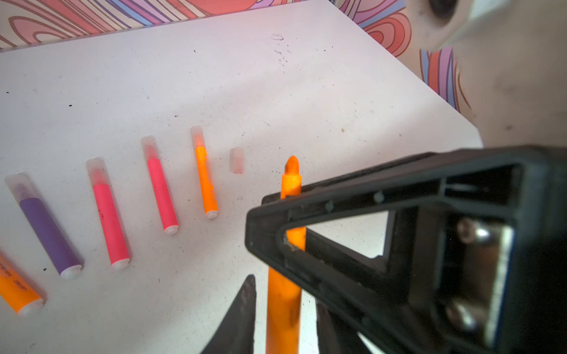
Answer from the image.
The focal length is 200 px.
[request] What is the depth gap between the gripper fingertips and the translucent pen cap @ (198, 138), along the approach direction only? Use a full sentence.
[reply] The forward distance from the fingertips along the approach axis to the translucent pen cap @ (198, 138) is 22.3 centimetres.
[request] For the fingertips, which is closer: the purple pen @ (50, 235) or the orange pen @ (207, 191)? Use a full sentence.
[reply] In the comparison of the purple pen @ (50, 235) and the orange pen @ (207, 191), the gripper's nearest is the orange pen.
[request] In the left-right direction, how far is the translucent pen cap @ (198, 138) from the fingers? Use a full sentence.
[reply] The horizontal offset in the image from the tool tip to the translucent pen cap @ (198, 138) is 12.6 centimetres to the left.
